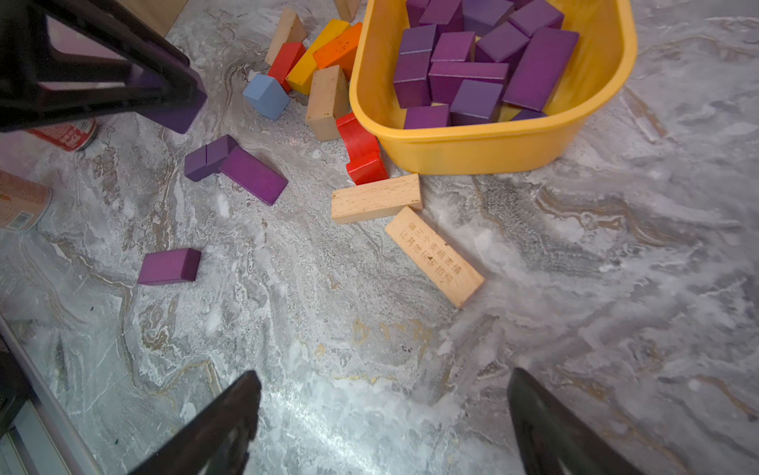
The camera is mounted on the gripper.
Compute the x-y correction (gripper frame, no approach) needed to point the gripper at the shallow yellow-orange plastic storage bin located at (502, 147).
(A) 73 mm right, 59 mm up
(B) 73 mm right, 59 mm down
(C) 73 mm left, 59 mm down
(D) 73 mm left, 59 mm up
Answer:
A
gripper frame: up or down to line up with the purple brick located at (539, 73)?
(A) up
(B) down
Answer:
A
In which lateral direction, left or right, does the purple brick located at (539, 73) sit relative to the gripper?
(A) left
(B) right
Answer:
B
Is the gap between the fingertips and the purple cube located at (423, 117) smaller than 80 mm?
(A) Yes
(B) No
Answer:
B
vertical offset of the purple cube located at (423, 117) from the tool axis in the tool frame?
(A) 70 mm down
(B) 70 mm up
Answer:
B
